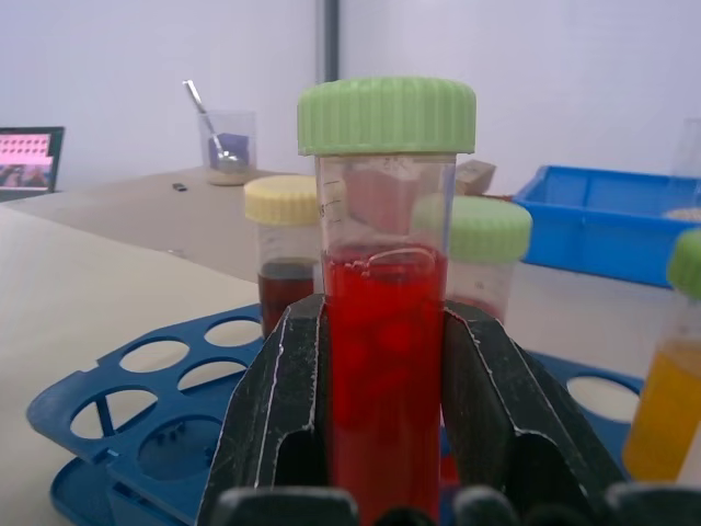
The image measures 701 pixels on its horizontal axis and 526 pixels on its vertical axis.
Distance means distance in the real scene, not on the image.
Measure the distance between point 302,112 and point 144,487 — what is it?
0.108 meters

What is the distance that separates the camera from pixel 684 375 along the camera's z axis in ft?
0.406

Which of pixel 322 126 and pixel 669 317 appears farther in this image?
pixel 669 317

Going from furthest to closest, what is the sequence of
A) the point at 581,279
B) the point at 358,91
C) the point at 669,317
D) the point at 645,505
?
the point at 581,279 → the point at 669,317 → the point at 358,91 → the point at 645,505

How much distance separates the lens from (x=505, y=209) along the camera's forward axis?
0.132 meters

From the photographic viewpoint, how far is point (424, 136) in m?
0.071

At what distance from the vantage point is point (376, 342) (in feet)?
0.269

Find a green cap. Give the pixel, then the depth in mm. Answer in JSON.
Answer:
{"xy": [387, 117], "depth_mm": 69}

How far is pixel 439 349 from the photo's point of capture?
88 millimetres

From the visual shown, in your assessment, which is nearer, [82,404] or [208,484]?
[208,484]

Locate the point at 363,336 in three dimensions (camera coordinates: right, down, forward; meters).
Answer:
(0.003, 0.014, 0.082)

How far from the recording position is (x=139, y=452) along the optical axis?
0.425ft

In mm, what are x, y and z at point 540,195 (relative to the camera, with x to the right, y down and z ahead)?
(225, -78, 501)

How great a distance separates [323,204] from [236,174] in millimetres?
669

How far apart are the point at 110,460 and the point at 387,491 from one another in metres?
0.088

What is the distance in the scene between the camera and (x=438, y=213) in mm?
80

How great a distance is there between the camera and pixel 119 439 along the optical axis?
13.2 cm

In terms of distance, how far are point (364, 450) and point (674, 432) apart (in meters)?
0.101
